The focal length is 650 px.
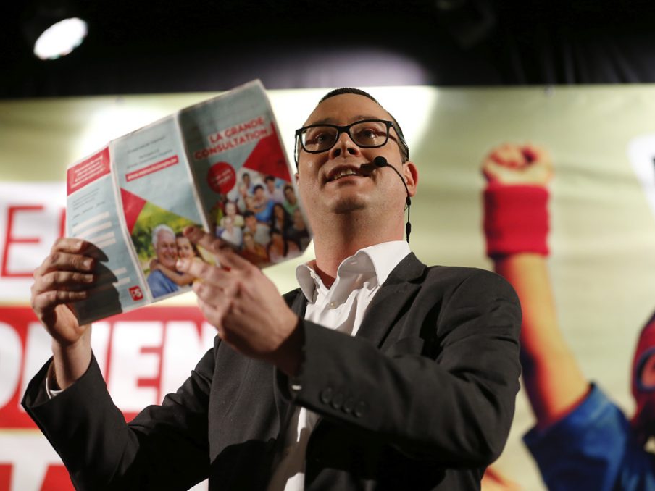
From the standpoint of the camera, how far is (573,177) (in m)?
2.05

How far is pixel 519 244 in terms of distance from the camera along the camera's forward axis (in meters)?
1.99

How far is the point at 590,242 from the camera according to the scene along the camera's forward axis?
6.53ft

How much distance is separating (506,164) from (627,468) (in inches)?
37.1

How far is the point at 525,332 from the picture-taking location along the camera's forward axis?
1914 mm

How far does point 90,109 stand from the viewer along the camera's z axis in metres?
2.23

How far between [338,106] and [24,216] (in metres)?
1.31

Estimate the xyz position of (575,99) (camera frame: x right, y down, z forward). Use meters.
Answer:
(0.82, -0.48, 2.15)

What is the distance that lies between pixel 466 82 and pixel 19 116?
1558 millimetres

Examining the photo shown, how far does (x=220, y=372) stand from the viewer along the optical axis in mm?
1167

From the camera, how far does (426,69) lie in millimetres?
2241

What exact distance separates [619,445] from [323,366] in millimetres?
1408

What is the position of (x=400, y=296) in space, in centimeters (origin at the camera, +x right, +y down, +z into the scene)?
(12, 8, 105)

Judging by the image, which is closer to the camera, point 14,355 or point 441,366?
point 441,366

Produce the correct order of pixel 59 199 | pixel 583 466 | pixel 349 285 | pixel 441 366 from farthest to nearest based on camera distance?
pixel 59 199, pixel 583 466, pixel 349 285, pixel 441 366

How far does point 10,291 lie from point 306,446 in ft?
4.99

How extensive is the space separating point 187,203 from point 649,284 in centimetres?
159

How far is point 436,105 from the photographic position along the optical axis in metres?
2.15

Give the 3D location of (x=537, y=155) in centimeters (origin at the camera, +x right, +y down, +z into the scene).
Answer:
(66, -29, 206)

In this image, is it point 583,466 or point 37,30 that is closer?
point 583,466

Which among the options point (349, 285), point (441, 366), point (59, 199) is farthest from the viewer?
point (59, 199)

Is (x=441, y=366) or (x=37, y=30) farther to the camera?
(x=37, y=30)

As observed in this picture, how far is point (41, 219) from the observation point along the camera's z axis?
212 centimetres
